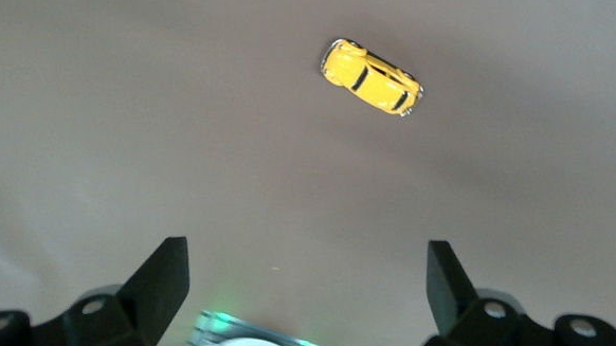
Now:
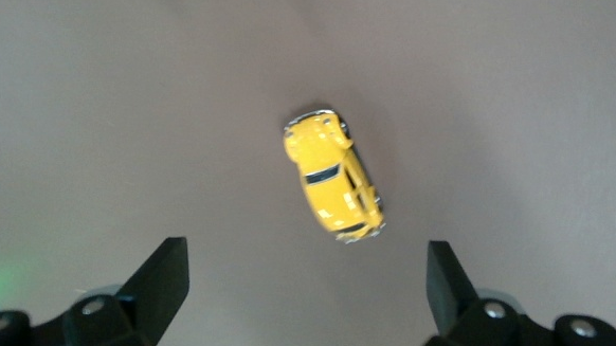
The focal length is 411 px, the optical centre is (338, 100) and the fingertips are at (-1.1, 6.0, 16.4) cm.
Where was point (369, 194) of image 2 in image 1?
[398, 73]
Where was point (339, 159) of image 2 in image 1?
[363, 62]
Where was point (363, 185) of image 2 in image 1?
[390, 70]
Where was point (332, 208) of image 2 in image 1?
[384, 96]
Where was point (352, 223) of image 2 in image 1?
[399, 96]
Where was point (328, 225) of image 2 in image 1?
[389, 110]
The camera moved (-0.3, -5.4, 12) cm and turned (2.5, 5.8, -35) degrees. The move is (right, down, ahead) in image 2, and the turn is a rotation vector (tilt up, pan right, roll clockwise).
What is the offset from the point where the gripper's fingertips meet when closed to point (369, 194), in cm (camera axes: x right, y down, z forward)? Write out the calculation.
Same point in image 1: (398, 73)
Lens distortion: small
Without the rotation = (398, 73) rotated by (-2.5, -5.8, 35) degrees = (358, 117)
Disparity in y = 117 − 194 = -77 px
Pixels from centre = 117 − 100 = 17 px
Depth = (focal length × move down − pixels from centre × move ahead) / disparity = (411 × (-5.4) − 17 × 12) / (-77) = (-2219.4 − 204) / (-77) = -2423.4 / (-77) = 31.5 cm
Right of the camera = (x − centre x) × depth / focal length = (369 − 338) × 31.5 / 411 = 2.4 cm
Down from the camera = (y − centre y) × depth / focal length = (194 − 100) × 31.5 / 411 = 7.2 cm
Offset = (right, down, depth) − fingertips = (2.4, 7.2, 31.5) − (-1.1, 6.0, 16.4) = (3.5, 1.2, 15.1) cm
Between the fingers? no
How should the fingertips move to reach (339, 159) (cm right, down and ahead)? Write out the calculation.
Same point in image 1: (363, 62)
Lens distortion: small
Without the rotation = (363, 62) rotated by (-2.5, -5.8, 35) degrees = (336, 88)
Disparity in y = 88 − 159 = -71 px
Pixels from centre = 88 − 100 = -12 px
Depth = (focal length × move down − pixels from centre × move ahead) / disparity = (411 × (-5.4) − (-12) × 12) / (-71) = (-2219.4 − (-144)) / (-71) = -2075.4 / (-71) = 29.2 cm
Right of the camera = (x − centre x) × depth / focal length = (339 − 338) × 29.2 / 411 = 0.1 cm
Down from the camera = (y − centre y) × depth / focal length = (159 − 100) × 29.2 / 411 = 4.2 cm
Offset = (right, down, depth) − fingertips = (0.1, 4.2, 29.2) − (-1.1, 6.0, 16.4) = (1.2, -1.8, 12.8) cm
Between the fingers? no
